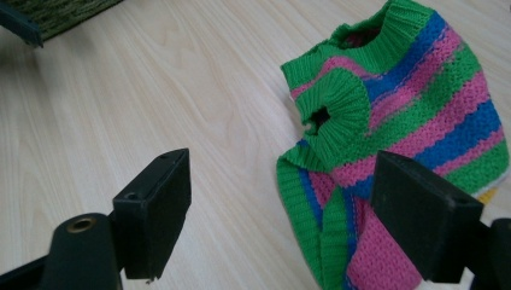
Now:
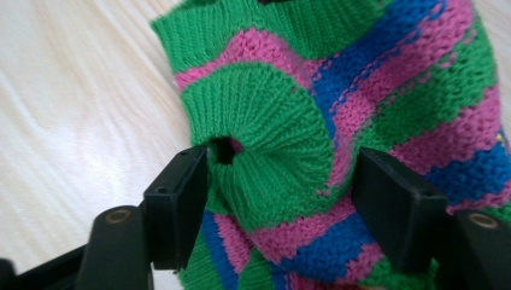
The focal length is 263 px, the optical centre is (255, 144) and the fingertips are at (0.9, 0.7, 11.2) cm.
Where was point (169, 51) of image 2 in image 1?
[290, 78]
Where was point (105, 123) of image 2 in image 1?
[243, 121]
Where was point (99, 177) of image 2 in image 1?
[239, 149]
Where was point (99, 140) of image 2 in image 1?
[239, 131]
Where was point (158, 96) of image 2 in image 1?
[276, 108]
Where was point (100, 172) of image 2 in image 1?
[239, 147]
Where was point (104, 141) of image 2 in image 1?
[242, 131]
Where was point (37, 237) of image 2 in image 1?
[204, 184]
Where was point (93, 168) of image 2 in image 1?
[235, 145]
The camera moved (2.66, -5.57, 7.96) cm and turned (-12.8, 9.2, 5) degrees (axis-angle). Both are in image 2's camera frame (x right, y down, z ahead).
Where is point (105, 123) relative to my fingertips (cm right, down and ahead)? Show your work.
Match in image 1: (243, 121)
Lens distortion: small
Without the rotation = (243, 121) rotated by (12.8, -9.2, -5) degrees = (193, 61)
Disparity in x = 193 - 105 = 88 px
Pixels from centre = 193 - 255 = -62 px
Depth = (focal length * move right - pixels from centre * move ahead) / disparity = (263 * 2.66 - (-62) * 7.96) / 88 = (699.58 - (-493.52)) / 88 = 1193.1 / 88 = 13.6 cm
Right of the camera = (x - centre x) * depth / focal length = (105 - 255) * 13.6 / 263 = -7.8 cm
Down from the camera = (y - centre y) * depth / focal length = (123 - 144) * 13.6 / 263 = -1.1 cm
Offset = (right, down, depth) - fingertips = (-7.8, -1.1, 13.6) - (0.9, 0.7, 11.2) = (-8.7, -1.8, 2.4) cm
If I closed now, would that point be between the fingertips? no
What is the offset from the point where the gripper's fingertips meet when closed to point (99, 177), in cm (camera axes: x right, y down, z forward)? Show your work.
Match in image 1: (239, 149)
Lens distortion: small
Without the rotation = (239, 149) rotated by (12.8, -9.2, -5) degrees = (193, 92)
Disparity in x = 193 - 99 = 94 px
Pixels from centre = 193 - 255 = -62 px
Depth = (focal length * move right - pixels from centre * move ahead) / disparity = (263 * 2.66 - (-62) * 7.96) / 94 = (699.58 - (-493.52)) / 94 = 1193.1 / 94 = 12.7 cm
Right of the camera = (x - centre x) * depth / focal length = (99 - 255) * 12.7 / 263 = -7.5 cm
Down from the camera = (y - centre y) * depth / focal length = (177 - 144) * 12.7 / 263 = 1.6 cm
Offset = (right, down, depth) - fingertips = (-7.5, 1.6, 12.7) - (0.9, 0.7, 11.2) = (-8.4, 0.9, 1.5) cm
If I closed now, would that point be between the fingertips? no
